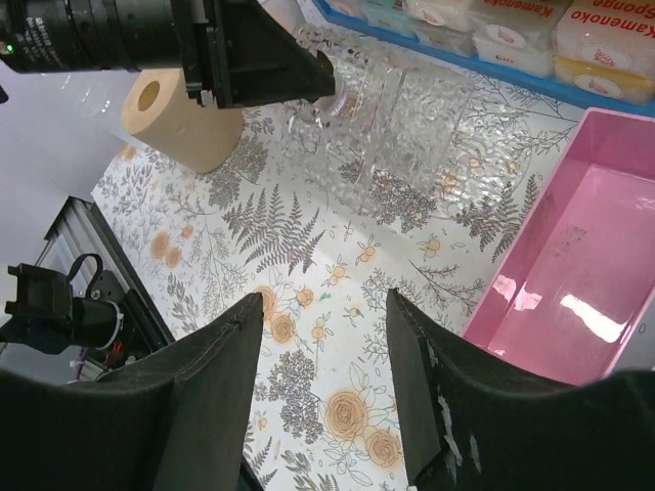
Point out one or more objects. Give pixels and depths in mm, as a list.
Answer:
- toilet roll (174, 113): 452 mm
- pink bin (573, 246): 286 mm

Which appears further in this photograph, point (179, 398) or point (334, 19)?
point (334, 19)

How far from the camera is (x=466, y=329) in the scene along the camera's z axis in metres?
0.244

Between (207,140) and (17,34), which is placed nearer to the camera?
(17,34)

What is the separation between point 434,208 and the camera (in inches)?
13.96

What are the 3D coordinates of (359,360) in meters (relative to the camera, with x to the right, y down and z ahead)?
(0.028, 0.097, 0.352)

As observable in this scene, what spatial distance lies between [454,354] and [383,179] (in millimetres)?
318

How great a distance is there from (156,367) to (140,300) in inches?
20.32

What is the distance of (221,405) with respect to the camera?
92mm

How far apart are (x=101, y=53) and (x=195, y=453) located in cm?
25.5

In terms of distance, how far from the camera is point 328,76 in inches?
11.27

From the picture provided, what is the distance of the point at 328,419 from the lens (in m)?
0.351

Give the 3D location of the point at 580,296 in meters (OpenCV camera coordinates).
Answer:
(0.175, 0.032, 0.275)

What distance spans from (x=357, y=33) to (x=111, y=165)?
1.604 feet

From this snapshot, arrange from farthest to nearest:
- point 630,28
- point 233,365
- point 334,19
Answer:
point 334,19 > point 630,28 > point 233,365

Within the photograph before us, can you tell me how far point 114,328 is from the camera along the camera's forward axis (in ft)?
1.726

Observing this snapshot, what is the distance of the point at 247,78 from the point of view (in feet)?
0.888

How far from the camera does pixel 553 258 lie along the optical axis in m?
0.291
